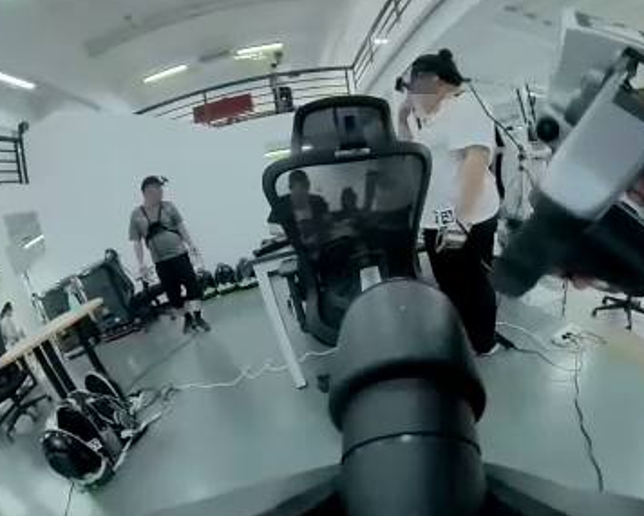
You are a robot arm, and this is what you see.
Is the distance from the camera to the spot at (230, 131) smaller than the distance from the camera to the spot at (167, 326)? no
For the spot at (167, 379) and the spot at (608, 350), whose distance to the camera is larger? It would be the spot at (167, 379).
I'd like the distance from the camera to the spot at (626, 410). Report lengths in feet. It's roughly 2.0 ft from the lens.
What's the range from the camera to the spot at (293, 386) (feet)? The spot at (293, 386) sits about 5.2 ft away.
Could you check if the spot at (246, 185) is closer to the camera than 8 ft? no
Estimate the distance that separates the spot at (167, 379) and the spot at (626, 410). Report lengths in feet. approx 10.2 ft
